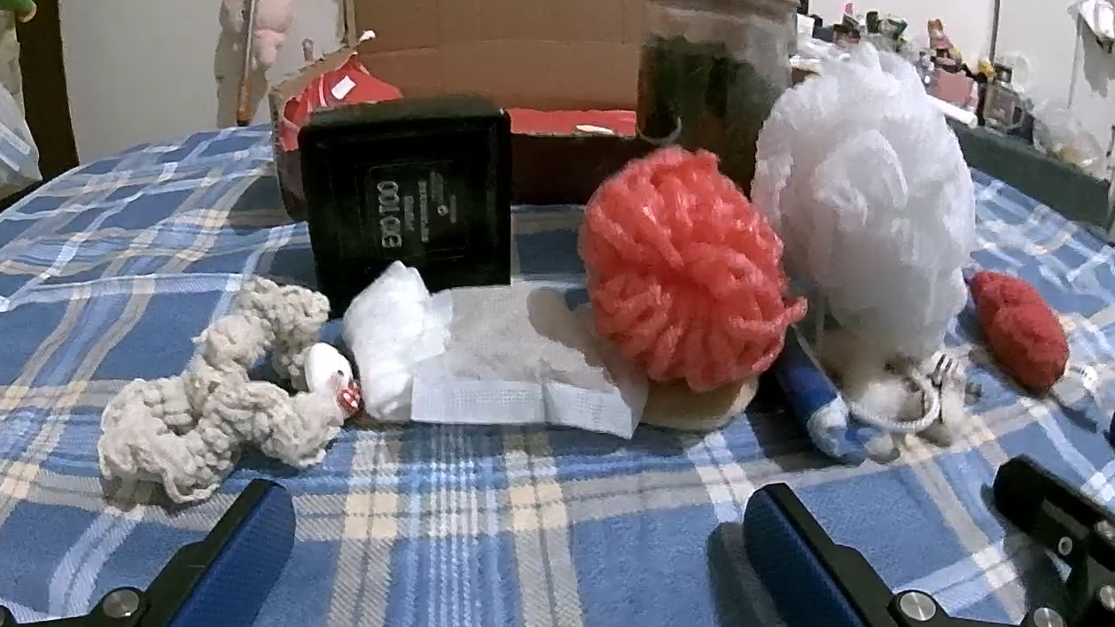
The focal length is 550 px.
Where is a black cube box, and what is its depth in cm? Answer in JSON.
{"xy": [409, 180], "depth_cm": 16.7}
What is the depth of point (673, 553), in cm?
10.6
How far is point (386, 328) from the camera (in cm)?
14.6
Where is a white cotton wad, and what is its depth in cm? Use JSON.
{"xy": [862, 183], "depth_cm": 11.0}
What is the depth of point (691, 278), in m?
0.118
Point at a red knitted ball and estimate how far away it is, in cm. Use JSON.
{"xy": [680, 255], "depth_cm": 11.9}
